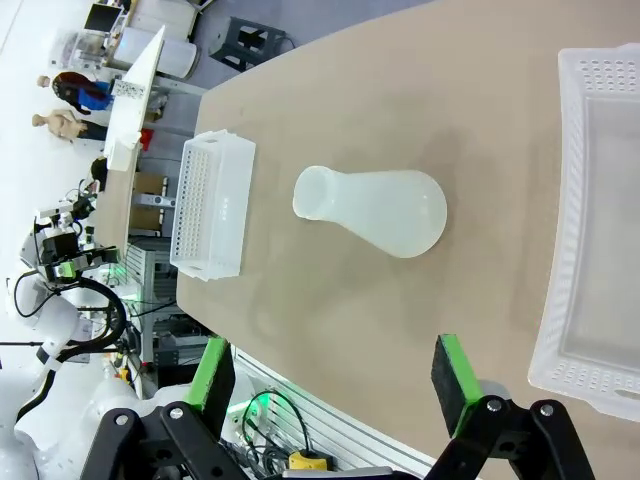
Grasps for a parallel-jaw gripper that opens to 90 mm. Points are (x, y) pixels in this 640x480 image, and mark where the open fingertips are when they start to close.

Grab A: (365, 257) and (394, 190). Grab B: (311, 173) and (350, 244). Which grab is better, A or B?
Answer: B

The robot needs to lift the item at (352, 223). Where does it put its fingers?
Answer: [[340, 236], [356, 162]]

